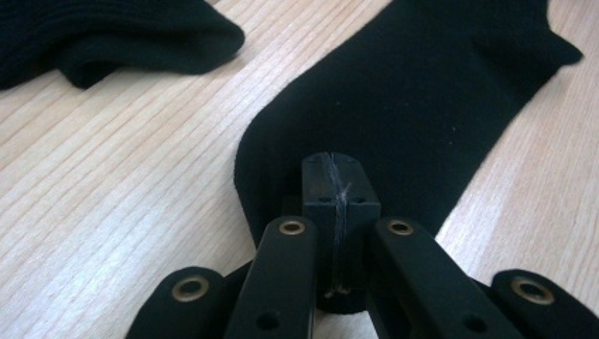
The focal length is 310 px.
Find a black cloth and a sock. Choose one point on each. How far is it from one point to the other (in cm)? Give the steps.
Black cloth: at (84, 37), depth ~ 11.0 cm
Sock: at (408, 102), depth ~ 13.1 cm
Offset across the image ~ 12.6 cm
Depth offset = 13.1 - 11.0 = 2.1 cm
Total distance = sqrt(offset across the image**2 + depth offset**2) = sqrt(12.6**2 + 2.1**2) = 12.8 cm
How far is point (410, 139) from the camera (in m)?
0.109
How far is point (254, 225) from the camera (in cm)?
10.0
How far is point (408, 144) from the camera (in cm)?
10.8
